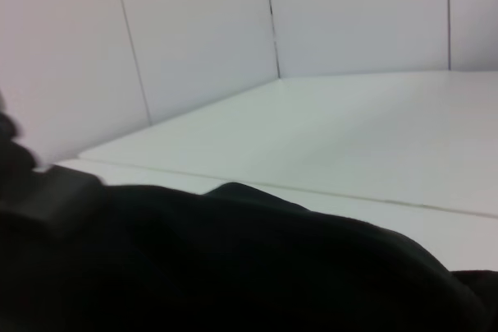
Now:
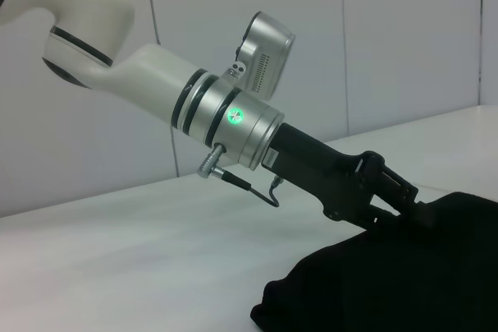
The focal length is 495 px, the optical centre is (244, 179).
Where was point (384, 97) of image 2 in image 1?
[182, 79]
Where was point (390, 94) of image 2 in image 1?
[189, 76]
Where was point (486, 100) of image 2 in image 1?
[286, 72]
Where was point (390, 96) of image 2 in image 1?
[188, 78]
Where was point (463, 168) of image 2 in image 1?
[258, 151]
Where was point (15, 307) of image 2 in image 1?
out of view
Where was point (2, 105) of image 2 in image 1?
out of view
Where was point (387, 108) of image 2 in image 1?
[188, 91]
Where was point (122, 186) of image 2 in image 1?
out of view
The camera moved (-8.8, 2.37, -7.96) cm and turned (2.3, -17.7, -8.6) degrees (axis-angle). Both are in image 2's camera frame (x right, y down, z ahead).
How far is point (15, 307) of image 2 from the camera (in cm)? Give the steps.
Match in image 1: out of view, so can't triangulate
Depth ≈ 46.8 cm
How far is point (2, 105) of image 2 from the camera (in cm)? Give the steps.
Match in image 1: out of view, so can't triangulate
Depth ≈ 74.6 cm
